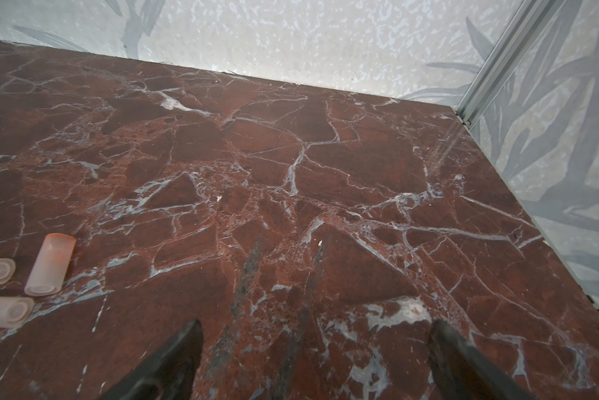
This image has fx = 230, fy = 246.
- What's the along-axis gap between the gripper tips and the pale pink pen cap located at (x=45, y=280), in centimetres?
- 4.6 cm
- Relative to my gripper, is the pale pink pen cap located at (x=45, y=280) on the left or the right?
- left
